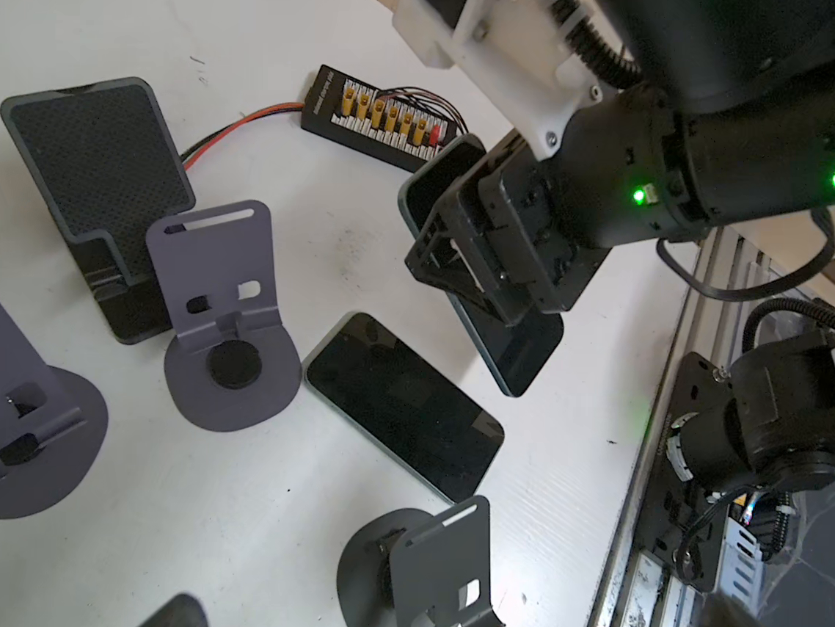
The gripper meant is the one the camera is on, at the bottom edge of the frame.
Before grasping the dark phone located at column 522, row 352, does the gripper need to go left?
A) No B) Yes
A
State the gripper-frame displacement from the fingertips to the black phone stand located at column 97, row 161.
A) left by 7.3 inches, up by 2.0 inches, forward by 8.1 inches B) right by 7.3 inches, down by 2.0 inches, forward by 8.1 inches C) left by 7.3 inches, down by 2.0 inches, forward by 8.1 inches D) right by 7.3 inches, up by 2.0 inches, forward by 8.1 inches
A
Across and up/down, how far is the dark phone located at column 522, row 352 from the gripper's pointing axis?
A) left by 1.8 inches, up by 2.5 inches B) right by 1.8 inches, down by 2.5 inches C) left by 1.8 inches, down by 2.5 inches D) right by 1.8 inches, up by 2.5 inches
B
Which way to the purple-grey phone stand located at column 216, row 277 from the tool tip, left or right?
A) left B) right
A
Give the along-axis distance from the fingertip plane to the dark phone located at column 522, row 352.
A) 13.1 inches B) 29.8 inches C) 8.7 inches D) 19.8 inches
C
